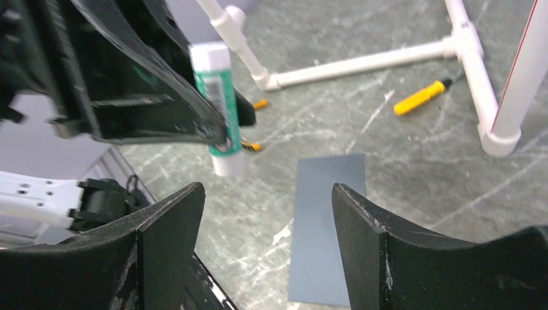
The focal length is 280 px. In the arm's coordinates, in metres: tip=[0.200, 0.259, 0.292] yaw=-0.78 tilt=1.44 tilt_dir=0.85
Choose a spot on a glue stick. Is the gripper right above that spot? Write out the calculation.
Glue stick: at (210, 54)
Spot straight below the gripper: (360, 272)
Gap right in the image ≈ -0.008 m
Gap up in the image ≈ 0.051 m
Image right, in the arm's axes = (cos(yaw), sin(yaw)) = (cos(-0.78), sin(-0.78)) = (0.711, -0.703)
Image up, in the arm's axes = (-sin(yaw), cos(yaw)) = (0.703, 0.711)
Move = gap right × image right + gap up × image up = -0.008 × (0.711, -0.703) + 0.051 × (0.703, 0.711) = (0.030, 0.042) m
Target = tip + move = (0.200, 0.259) + (0.030, 0.042) = (0.230, 0.301) m
Distance to move = √(0.030² + 0.042²) = 0.052 m
Lined up (within 0.02 m)? 0.052 ≥ 0.02, so no
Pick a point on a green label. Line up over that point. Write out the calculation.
Green label: at (214, 82)
Spot straight below the gripper: (360, 272)
Gap right in the image ≈ -0.012 m
Gap up in the image ≈ 0.043 m
Image right, in the arm's axes = (cos(yaw), sin(yaw)) = (cos(-0.78), sin(-0.78)) = (0.711, -0.703)
Image up, in the arm's axes = (-sin(yaw), cos(yaw)) = (0.703, 0.711)
Move = gap right × image right + gap up × image up = -0.012 × (0.711, -0.703) + 0.043 × (0.703, 0.711) = (0.022, 0.039) m
Target = tip + move = (0.200, 0.259) + (0.022, 0.039) = (0.222, 0.298) m
Distance to move = √(0.022² + 0.039²) = 0.045 m
Lined up to begin with (within 0.02 m)? 0.045 ≥ 0.02, so no
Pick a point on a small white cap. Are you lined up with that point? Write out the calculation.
Small white cap: at (227, 164)
Spot straight below the gripper: (360, 272)
Gap right in the image ≈ -0.023 m
Gap up in the image ≈ 0.016 m
Image right, in the arm's axes = (cos(yaw), sin(yaw)) = (cos(-0.78), sin(-0.78)) = (0.711, -0.703)
Image up, in the arm's axes = (-sin(yaw), cos(yaw)) = (0.703, 0.711)
Move = gap right × image right + gap up × image up = -0.023 × (0.711, -0.703) + 0.016 × (0.703, 0.711) = (-0.005, 0.028) m
Target = tip + move = (0.200, 0.259) + (-0.005, 0.028) = (0.195, 0.287) m
Distance to move = √((-0.005)² + 0.028²) = 0.028 m
Lined up (within 0.02 m)? 0.028 ≥ 0.02, so no
